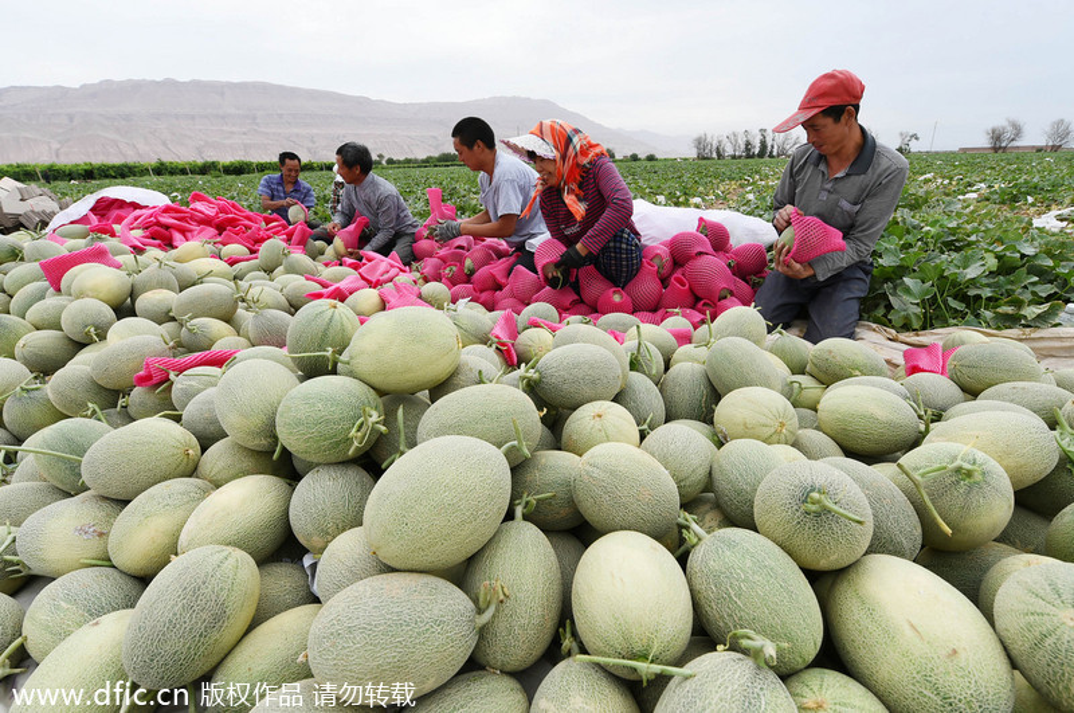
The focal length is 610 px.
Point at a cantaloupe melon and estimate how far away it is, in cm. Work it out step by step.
Location: (631, 602)
Endpoints: (608, 533), (651, 662)
Span in pixels = √((651 - 608)² + (662 - 533)²) = 136 px
Physical span ≈ 17.7 cm
Depth = focal length × physical span / span in pixels = 610 × 17.7 / 136 = 79.4 cm
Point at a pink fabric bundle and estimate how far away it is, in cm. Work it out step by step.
Location: (179, 365)
Endpoints: (134, 376), (238, 351)
Span in pixels = √((238 - 134)² + (376 - 351)²) = 107 px
Physical span ≈ 22.7 cm
Depth = focal length × physical span / span in pixels = 610 × 22.7 / 107 = 129.4 cm
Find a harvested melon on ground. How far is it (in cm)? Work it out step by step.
Location: (395, 633)
Endpoints: (308, 647), (494, 615)
Span in pixels = √((494 - 308)² + (647 - 615)²) = 189 px
Physical span ≈ 23.7 cm
Depth = focal length × physical span / span in pixels = 610 × 23.7 / 189 = 76.5 cm
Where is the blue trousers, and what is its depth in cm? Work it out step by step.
Location: (816, 301)
Endpoints: (755, 304), (867, 292)
Span in pixels = √((867 - 755)² + (304 - 292)²) = 113 px
Physical span ≈ 43.9 cm
Depth = focal length × physical span / span in pixels = 610 × 43.9 / 113 = 237.0 cm
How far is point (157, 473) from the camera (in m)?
1.063
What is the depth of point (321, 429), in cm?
96.0
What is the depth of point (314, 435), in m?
0.958
